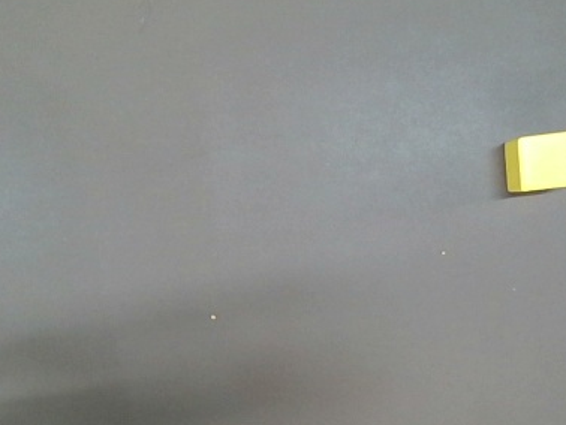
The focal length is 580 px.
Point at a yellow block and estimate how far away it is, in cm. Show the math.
Pixel: (539, 160)
Opposite edges: (536, 134), (543, 189)
Size in pixels = √((543 − 536)² + (189 − 134)²) = 55 px
Actual size ≈ 5.0 cm
Depth = focal length × actual size / size in pixels = 580 × 5.0 / 55 = 52.7 cm
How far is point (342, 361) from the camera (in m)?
0.612
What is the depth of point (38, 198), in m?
0.591
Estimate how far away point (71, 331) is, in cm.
61.3
